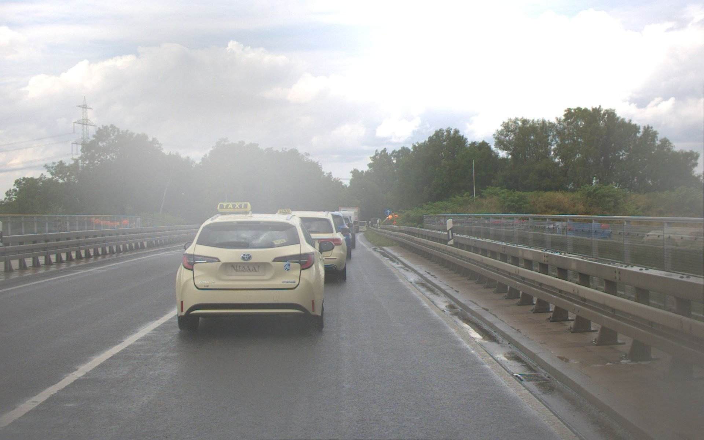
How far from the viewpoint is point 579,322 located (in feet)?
49.7

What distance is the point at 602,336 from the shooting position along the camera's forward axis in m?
13.9

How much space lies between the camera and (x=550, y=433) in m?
8.28

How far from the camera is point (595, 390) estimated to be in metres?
9.83

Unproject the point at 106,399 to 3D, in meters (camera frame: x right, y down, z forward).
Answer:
(-1.91, 1.43, 9.87)

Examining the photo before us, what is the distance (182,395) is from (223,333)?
473 centimetres

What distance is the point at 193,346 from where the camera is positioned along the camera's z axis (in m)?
14.0

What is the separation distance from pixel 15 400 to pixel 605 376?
4.88 m

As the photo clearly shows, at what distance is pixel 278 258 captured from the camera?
14.2 meters

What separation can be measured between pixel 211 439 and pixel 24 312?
10536 mm

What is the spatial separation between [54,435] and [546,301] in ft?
30.6

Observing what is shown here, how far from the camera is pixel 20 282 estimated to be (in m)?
25.4

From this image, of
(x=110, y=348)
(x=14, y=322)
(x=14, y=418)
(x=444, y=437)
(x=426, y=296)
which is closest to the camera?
(x=444, y=437)

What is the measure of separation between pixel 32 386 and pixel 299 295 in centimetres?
427

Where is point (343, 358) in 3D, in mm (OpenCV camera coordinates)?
(-64, 1438, 12760)

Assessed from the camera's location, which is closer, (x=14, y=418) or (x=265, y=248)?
(x=14, y=418)

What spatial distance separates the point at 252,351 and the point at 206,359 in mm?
1479

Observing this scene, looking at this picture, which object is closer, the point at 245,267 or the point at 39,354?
the point at 39,354

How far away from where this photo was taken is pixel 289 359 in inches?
498

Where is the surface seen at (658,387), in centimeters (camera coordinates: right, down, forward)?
(244, 135, 993)

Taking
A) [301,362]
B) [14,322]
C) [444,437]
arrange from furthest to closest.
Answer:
[14,322] → [301,362] → [444,437]

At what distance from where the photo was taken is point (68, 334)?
1480cm
